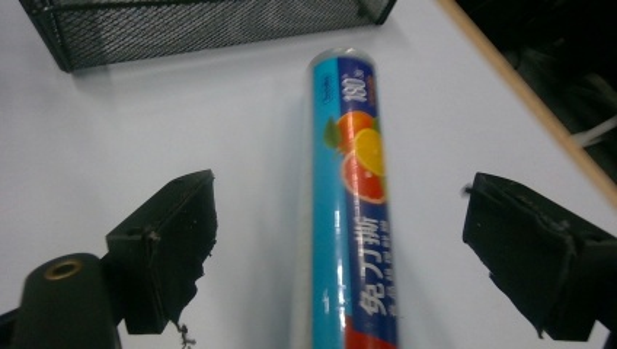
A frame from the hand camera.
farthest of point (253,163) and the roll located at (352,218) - Point (253,163)
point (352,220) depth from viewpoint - 173 mm
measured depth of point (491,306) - 235 mm
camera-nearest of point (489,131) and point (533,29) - Point (489,131)
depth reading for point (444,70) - 356 mm
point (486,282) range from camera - 243 mm
